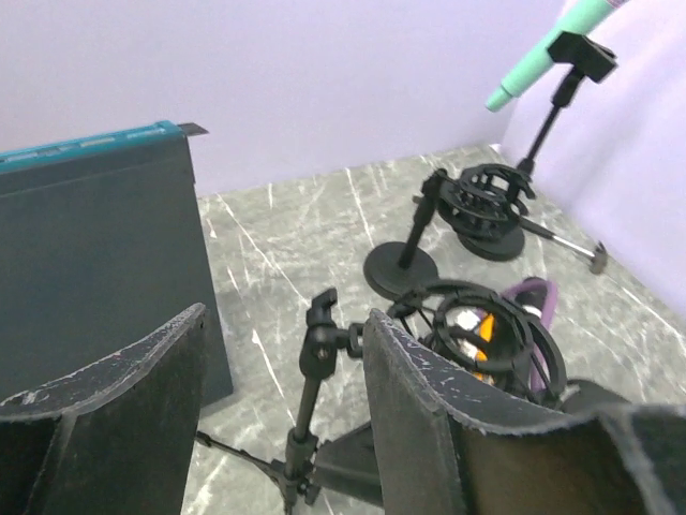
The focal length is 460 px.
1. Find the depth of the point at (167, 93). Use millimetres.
About 608 mm
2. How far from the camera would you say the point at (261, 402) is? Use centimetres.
About 52.3 cm
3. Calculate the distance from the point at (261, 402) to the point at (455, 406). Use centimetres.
About 48.4 cm
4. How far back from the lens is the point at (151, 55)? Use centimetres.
About 56.5 cm
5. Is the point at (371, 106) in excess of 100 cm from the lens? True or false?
False
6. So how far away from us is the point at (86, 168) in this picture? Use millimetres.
About 326 mm
